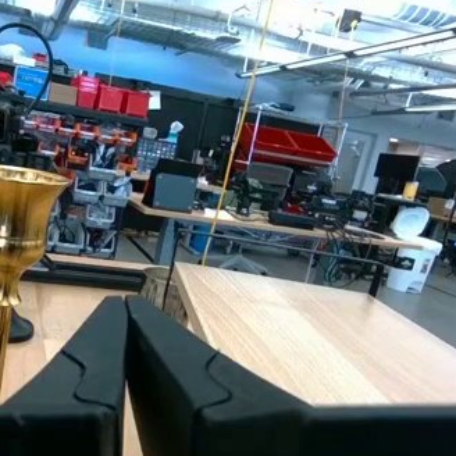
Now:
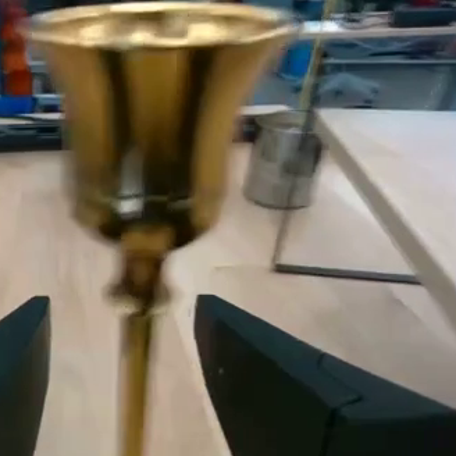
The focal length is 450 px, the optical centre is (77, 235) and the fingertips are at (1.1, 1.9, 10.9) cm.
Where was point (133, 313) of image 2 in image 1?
out of view
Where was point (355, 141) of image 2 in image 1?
[192, 283]
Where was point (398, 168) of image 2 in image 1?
[210, 301]
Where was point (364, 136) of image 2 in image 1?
[200, 281]
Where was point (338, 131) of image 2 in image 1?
[184, 276]
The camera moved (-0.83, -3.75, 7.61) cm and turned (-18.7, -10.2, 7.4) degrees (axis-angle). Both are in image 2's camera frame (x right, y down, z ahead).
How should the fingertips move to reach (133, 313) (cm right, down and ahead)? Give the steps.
Match in image 1: out of view, so can't triangulate
Depth ≈ 9.3 cm
Right of the camera = (x - centre x) × depth / focal length = (133 - 77) × 9.3 / 450 = 1.2 cm
Down from the camera = (y - centre y) × depth / focal length = (313 - 235) × 9.3 / 450 = 1.6 cm
From the fingertips = (right, down, depth) - fingertips = (1.2, 1.6, 9.3) - (1.1, 1.9, 10.9) = (0.1, -0.3, -1.6) cm
Between the fingers? yes
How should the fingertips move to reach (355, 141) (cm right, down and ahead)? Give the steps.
Match in image 1: (192, 283)
Lens distortion: small
Without the rotation = (192, 283) rotated by (18.7, 10.2, -7.4) degrees = (283, 110)
Parallax in x = 283 - 355 = -72 px
Pixels from centre = 283 - 77 = 206 px
Depth = (focal length × move right - pixels from centre × move ahead) / parallax = (450 × (-0.83) - 206 × 7.61) / (-72) = (-373.5 - 1567.66) / (-72) = -1941.16 / (-72) = 27.0 cm
Right of the camera ≈ 16.9 cm
Down from the camera ≈ -5.7 cm
From the fingertips = (right, down, depth) - fingertips = (16.9, -5.7, 27.0) - (1.1, 1.9, 10.9) = (15.8, -7.6, 16.1) cm
Between the fingers? no
